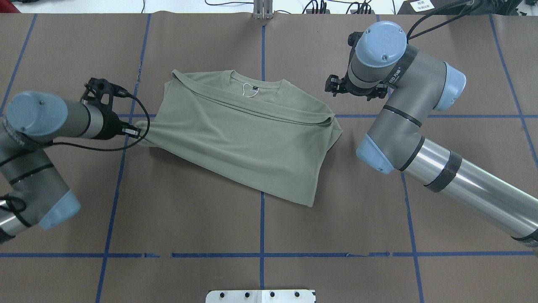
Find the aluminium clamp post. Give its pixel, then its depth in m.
(262, 9), 0.990 m
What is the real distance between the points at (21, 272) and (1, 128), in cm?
43.9
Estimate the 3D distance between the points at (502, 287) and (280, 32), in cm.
97.1
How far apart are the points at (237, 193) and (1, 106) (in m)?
0.77
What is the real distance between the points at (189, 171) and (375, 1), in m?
1.01
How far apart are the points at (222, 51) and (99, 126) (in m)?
0.50
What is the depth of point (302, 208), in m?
0.80
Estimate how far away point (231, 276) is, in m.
0.74
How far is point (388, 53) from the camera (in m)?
0.49
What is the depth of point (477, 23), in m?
1.03
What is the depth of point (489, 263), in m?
0.76
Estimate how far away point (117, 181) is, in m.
0.82
